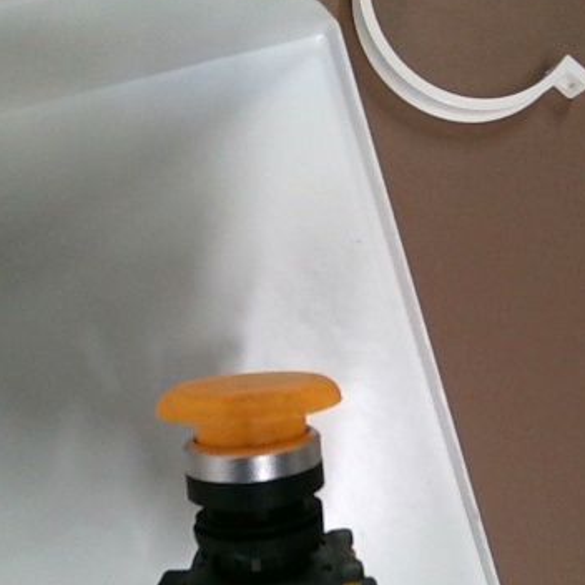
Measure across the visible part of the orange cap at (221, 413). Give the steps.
Physical size ≈ 3.2 cm
Edges: (157, 413), (309, 413)
Size in the image = 309 - 157 = 152 px
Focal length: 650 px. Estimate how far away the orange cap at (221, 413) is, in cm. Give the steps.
Distance = focal length × physical size / size in the image = 650 × 3.2 / 152 = 13.7 cm
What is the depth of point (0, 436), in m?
0.209
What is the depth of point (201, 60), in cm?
20.9
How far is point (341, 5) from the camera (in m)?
0.421
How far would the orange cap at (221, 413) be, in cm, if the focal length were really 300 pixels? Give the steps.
Distance = focal length × physical size / size in the image = 300 × 3.2 / 152 = 6.3 cm
